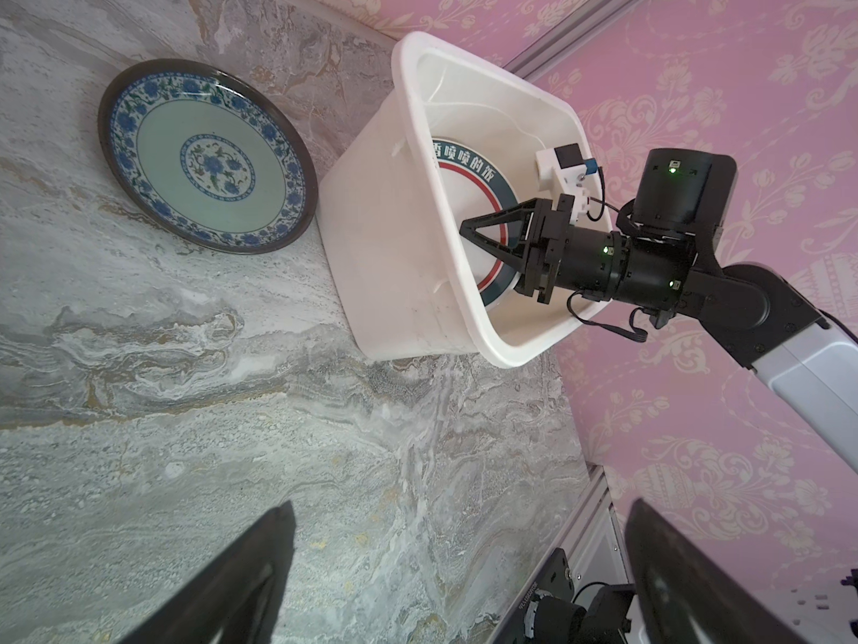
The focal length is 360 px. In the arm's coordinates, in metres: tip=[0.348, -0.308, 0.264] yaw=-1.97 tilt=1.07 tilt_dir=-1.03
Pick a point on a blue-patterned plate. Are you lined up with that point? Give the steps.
Blue-patterned plate: pixel (208, 161)
Where the gripper would land if lowered straight down: (195, 475)
Offset right in the image ≈ -0.035 m (as if seen from straight overhead; perspective puts the point's pixel right of the landing spot)
Offset up in the image ≈ 0.229 m
Image right, in the arm's axes = (cos(yaw), sin(yaw)) = (cos(-1.97), sin(-1.97)) = (-0.389, -0.921)
Image up, in the arm's axes = (-sin(yaw), cos(yaw)) = (0.921, -0.389)
Move = offset right × image right + offset up × image up = -0.035 × (-0.389, -0.921) + 0.229 × (0.921, -0.389) = (0.225, -0.057) m
Target = tip + move = (0.348, -0.308) + (0.225, -0.057) = (0.573, -0.365) m
Length of the move = √(0.225² + (-0.057)²) = 0.232 m
Lined up (within 0.02 m)? 0.232 ≥ 0.02, so no
